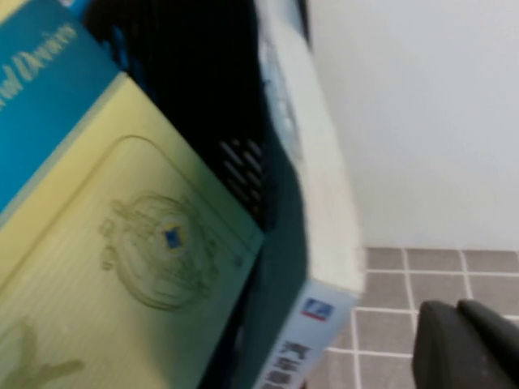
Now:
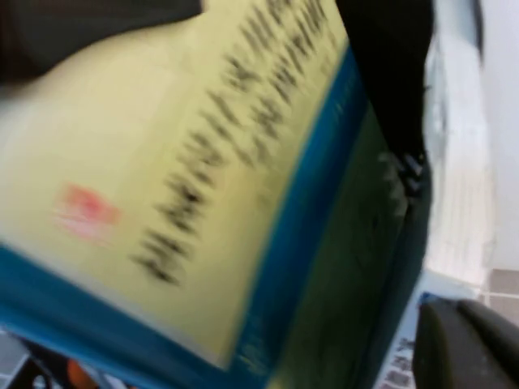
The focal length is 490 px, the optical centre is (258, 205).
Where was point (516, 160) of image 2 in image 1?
[363, 147]
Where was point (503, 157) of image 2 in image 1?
[351, 144]
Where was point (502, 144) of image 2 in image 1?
[349, 132]
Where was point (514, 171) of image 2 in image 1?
[362, 156]
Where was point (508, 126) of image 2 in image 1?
[352, 114]
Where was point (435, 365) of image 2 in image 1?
on the gripper
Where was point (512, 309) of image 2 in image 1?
[370, 284]
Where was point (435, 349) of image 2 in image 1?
on the gripper
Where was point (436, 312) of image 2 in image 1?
on the gripper
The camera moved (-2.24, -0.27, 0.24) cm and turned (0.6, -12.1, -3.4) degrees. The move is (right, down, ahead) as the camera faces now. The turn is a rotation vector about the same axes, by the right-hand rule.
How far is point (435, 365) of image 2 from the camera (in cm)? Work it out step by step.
In image 1: it moves with the camera, so can't triangulate
Depth ≈ 9.9 cm
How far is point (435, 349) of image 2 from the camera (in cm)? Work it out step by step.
In image 1: it moves with the camera, so can't triangulate
Depth ≈ 10.0 cm
